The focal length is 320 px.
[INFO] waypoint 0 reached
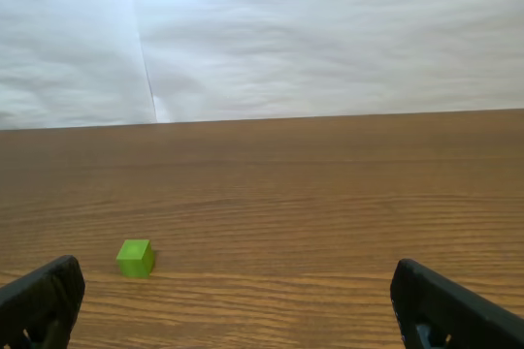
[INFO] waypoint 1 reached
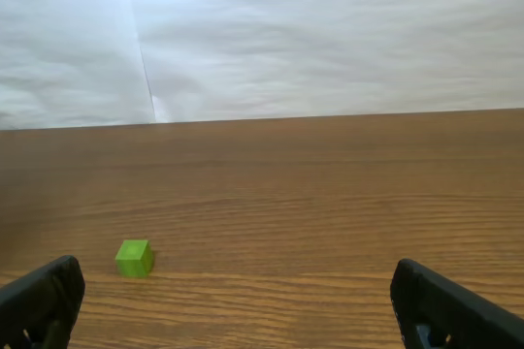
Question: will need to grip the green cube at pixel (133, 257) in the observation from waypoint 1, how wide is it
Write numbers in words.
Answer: four centimetres

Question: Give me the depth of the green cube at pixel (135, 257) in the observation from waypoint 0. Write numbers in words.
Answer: thirty-one centimetres

